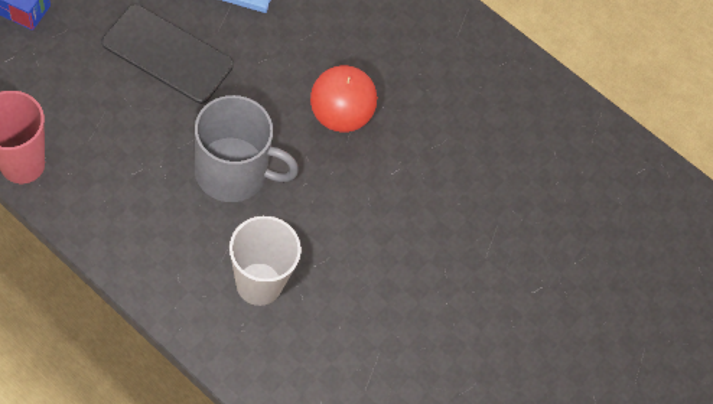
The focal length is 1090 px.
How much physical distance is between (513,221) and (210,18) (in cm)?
45.5

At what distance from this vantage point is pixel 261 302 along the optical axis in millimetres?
1199

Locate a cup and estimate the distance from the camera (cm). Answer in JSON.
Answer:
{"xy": [263, 258], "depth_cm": 122.1}

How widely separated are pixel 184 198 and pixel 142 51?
0.664ft

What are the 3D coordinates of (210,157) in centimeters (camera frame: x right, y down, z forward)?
(-16.0, -4.8, 117.9)

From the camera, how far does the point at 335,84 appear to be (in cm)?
126.8

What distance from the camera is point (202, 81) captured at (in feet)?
4.321

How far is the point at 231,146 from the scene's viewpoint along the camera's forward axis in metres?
1.289

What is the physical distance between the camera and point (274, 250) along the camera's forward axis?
119.7cm

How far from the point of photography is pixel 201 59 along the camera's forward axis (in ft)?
4.363

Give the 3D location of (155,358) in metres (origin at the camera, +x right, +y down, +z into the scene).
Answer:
(-0.357, 0.277, 1.901)

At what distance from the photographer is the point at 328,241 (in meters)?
1.259

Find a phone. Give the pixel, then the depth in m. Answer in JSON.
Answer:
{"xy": [168, 54], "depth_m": 1.327}

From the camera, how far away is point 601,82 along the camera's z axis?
2.287 meters
